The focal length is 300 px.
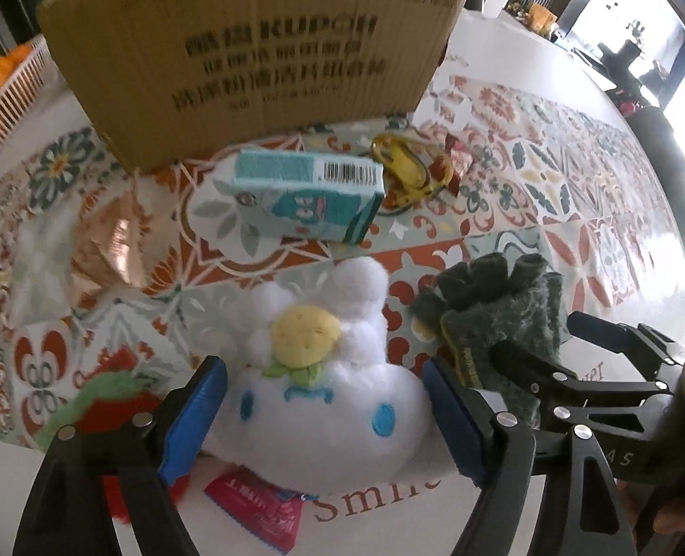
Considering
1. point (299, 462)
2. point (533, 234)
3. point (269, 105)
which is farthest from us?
point (533, 234)

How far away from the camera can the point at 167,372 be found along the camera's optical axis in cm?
14.4

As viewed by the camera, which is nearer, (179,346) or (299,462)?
(299,462)

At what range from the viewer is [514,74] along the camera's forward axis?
30.0cm

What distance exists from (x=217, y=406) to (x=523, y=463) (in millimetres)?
103

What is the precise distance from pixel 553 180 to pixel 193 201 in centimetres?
33.2

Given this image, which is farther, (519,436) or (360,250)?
(360,250)

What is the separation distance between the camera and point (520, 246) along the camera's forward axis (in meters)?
0.20

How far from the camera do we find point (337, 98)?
0.584 ft

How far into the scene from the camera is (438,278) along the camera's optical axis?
169 mm

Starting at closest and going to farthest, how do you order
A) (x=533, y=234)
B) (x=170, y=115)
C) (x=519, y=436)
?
1. (x=519, y=436)
2. (x=170, y=115)
3. (x=533, y=234)

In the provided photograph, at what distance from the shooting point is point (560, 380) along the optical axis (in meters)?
0.09

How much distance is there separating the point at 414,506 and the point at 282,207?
196 mm

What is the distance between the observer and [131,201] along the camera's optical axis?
0.13m

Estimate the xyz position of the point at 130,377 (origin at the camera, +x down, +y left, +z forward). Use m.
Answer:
(0.053, 0.112, 0.121)

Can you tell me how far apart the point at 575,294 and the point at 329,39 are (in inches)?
10.76

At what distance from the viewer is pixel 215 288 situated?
0.16 metres

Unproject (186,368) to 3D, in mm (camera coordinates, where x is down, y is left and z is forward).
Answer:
(52, 89, 147)

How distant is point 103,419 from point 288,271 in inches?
5.21

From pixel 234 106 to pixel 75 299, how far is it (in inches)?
6.75

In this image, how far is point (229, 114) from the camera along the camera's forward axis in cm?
15.7

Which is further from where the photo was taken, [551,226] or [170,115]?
[551,226]

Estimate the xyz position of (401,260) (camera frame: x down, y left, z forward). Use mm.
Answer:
(-11, -37, 184)
